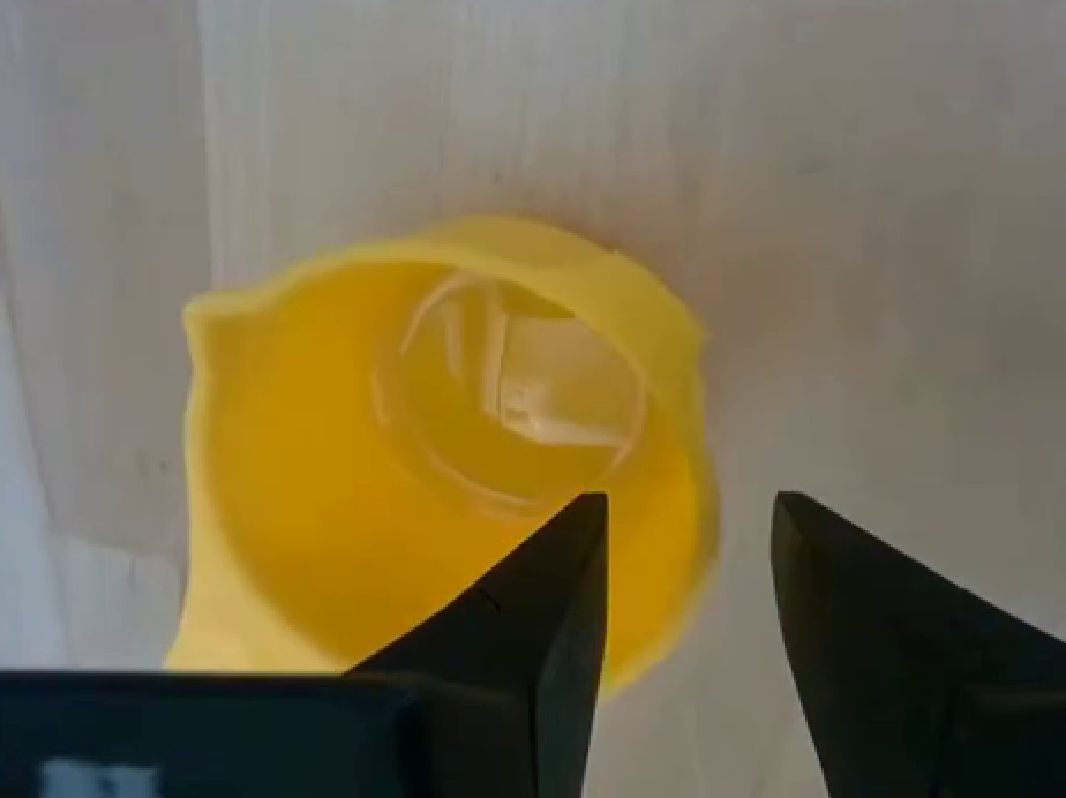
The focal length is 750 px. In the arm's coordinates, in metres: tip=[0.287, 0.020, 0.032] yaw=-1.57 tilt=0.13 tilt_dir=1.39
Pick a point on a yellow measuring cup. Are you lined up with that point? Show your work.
Yellow measuring cup: pixel (444, 381)
Where the gripper would land: (695, 413)
Offset right in the image ~ -0.051 m
Offset up in the image ~ 0.006 m
Image right, in the arm's axes = (cos(yaw), sin(yaw)) = (cos(-1.57), sin(-1.57)) = (0.001, -1.000)
Image up, in the arm's axes = (-sin(yaw), cos(yaw)) = (1.000, 0.001)
Move = offset right * image right + offset up * image up = -0.051 * (0.001, -1.000) + 0.006 * (1.000, 0.001) = (0.006, 0.051) m
Target = tip + move = (0.287, 0.020) + (0.006, 0.051) = (0.293, 0.071) m
Length of the move = sqrt(0.006**2 + 0.051**2) = 0.051 m
Lined up (within 0.02 m)? 0.051 >= 0.02, so no
